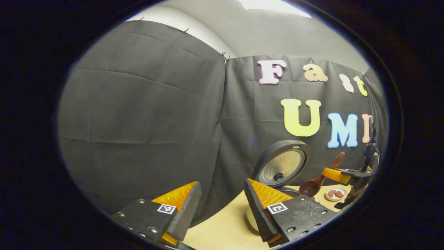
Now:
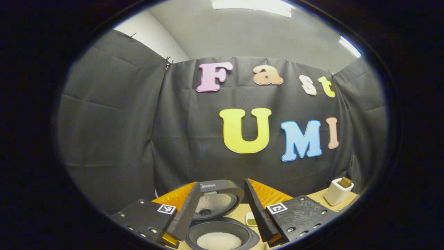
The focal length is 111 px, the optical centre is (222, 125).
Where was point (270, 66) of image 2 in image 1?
[316, 65]
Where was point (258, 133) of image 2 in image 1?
[311, 120]
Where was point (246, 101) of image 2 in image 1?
[300, 93]
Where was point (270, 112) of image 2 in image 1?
[320, 104]
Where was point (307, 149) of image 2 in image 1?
[347, 139]
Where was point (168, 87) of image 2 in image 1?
[232, 78]
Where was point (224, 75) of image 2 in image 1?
[281, 71]
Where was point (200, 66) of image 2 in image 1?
[258, 62]
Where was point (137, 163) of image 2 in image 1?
[204, 140]
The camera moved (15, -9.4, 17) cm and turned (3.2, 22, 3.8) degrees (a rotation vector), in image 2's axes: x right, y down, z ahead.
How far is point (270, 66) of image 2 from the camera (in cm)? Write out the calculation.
In image 1: (316, 65)
Lens distortion: too large to triangulate
Depth by eye: about 78.4 cm
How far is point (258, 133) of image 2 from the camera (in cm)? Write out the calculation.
In image 1: (311, 120)
Lens distortion: too large to triangulate
Depth by eye: about 67.0 cm
